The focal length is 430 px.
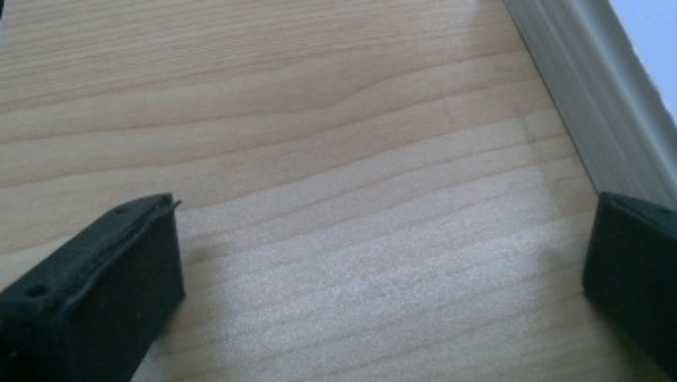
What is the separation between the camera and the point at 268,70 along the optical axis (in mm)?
126

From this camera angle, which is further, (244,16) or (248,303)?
(244,16)

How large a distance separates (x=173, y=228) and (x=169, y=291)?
0.49 inches

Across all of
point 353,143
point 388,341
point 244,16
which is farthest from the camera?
point 244,16

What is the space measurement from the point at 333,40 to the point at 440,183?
0.184 ft

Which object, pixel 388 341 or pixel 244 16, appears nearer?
pixel 388 341

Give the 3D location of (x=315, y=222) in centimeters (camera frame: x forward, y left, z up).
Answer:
(10.5, 0.6, -0.8)

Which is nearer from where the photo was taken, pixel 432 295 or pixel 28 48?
pixel 432 295

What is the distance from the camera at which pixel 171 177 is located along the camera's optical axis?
0.111 meters

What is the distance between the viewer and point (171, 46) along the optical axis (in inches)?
5.16

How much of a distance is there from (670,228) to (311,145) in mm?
78

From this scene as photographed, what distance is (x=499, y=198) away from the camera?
0.353 ft

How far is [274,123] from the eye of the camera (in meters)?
0.118

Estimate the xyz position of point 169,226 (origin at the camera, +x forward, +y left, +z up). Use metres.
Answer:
(0.081, 0.032, -0.007)

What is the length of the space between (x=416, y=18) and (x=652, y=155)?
0.077 metres

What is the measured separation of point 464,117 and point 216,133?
0.068 m

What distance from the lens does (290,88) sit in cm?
12.3

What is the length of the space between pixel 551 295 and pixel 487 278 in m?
0.014

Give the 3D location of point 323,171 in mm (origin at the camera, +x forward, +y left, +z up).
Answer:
(112, 4, 5)

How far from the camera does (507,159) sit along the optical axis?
0.112 meters

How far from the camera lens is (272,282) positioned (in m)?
0.099

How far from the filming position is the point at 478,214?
0.347ft

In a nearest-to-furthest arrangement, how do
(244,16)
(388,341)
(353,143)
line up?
(388,341), (353,143), (244,16)
